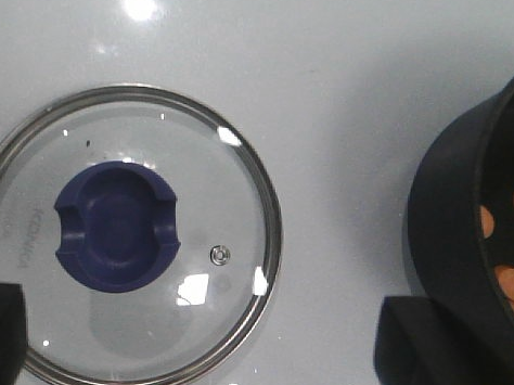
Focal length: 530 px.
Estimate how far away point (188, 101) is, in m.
0.314
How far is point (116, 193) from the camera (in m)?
0.255
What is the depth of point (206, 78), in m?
0.319
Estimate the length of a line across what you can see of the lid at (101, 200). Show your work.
True span: about 17.4 cm
Opposite edges: (43, 110), (211, 368)
Span in the image = sqrt((211 - 43)^2 + (368 - 110)^2) = 308 px
